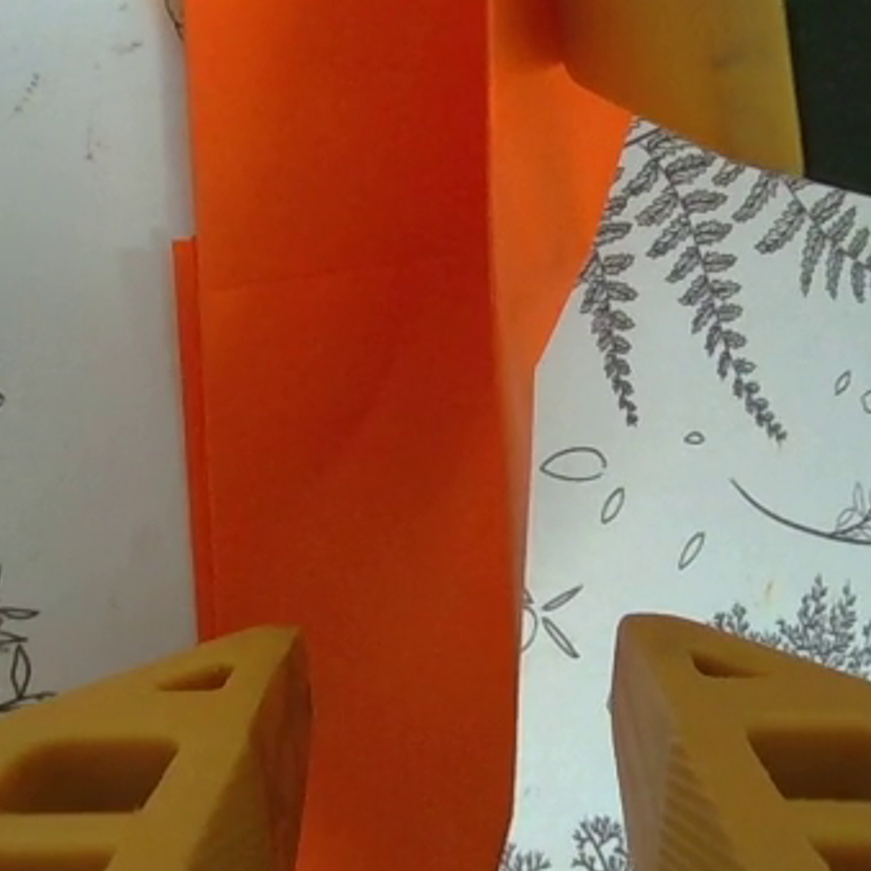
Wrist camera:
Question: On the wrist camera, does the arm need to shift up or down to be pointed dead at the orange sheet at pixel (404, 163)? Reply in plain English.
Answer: Nudge it up.

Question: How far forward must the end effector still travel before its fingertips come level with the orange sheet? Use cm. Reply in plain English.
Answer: 3.6 cm in the pointing direction.

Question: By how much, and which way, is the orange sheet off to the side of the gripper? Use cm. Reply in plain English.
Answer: Should be 0.6 cm left.

